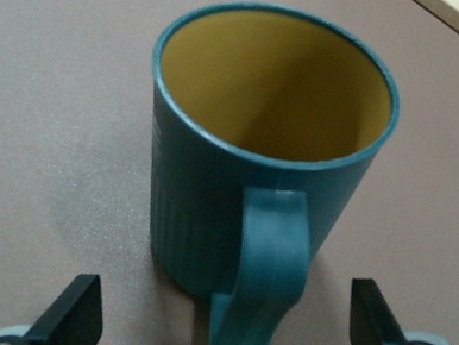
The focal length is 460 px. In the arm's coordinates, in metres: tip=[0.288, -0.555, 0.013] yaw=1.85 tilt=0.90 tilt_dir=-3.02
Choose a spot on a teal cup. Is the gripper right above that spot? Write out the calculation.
Teal cup: at (277, 107)
Going straight down, the gripper lands at: (226, 305)
Error right in the image ≈ 0.017 m
Error up in the image ≈ 0.085 m
Image right, in the arm's axes = (cos(yaw), sin(yaw)) = (cos(1.85), sin(1.85)) = (-0.276, 0.961)
Image up, in the arm's axes = (-sin(yaw), cos(yaw)) = (-0.961, -0.276)
Move = error right * image right + error up * image up = 0.017 * (-0.276, 0.961) + 0.085 * (-0.961, -0.276) = (-0.086, -0.007) m
New position = tip + move = (0.288, -0.555) + (-0.086, -0.007) = (0.202, -0.562) m
Distance to move = sqrt((-0.086)^2 + (-0.007)^2) = 0.086 m
Lined up (within 0.02 m)? 0.086 >= 0.02, so no
